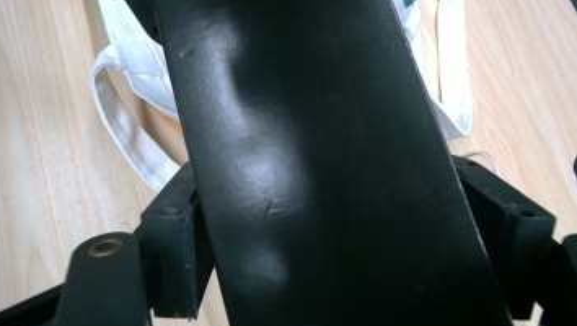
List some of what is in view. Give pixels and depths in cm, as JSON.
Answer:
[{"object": "similar shiny black slab", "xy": [302, 123], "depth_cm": 7.2}]

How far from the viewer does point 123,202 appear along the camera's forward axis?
0.25 metres

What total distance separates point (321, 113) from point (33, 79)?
0.887 feet

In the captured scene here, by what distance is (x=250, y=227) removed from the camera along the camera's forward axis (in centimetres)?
6.0

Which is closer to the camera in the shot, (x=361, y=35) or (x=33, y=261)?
(x=361, y=35)

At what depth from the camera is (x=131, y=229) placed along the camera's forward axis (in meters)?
0.24

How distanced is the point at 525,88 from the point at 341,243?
360 mm

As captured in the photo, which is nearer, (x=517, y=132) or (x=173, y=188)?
(x=173, y=188)

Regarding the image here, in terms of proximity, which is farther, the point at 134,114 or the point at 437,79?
the point at 437,79

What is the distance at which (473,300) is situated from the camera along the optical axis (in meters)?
0.06

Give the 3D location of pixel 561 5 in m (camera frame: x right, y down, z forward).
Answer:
(0.294, -0.169, 0.367)

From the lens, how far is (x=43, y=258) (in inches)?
9.05

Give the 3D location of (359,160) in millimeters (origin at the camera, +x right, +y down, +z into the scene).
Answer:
(13, 0, 64)

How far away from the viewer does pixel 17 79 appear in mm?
255

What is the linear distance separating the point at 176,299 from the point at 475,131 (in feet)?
1.02

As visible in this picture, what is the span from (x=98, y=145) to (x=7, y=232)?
0.08 meters

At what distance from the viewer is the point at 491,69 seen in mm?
331

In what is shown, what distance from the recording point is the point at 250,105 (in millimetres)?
72
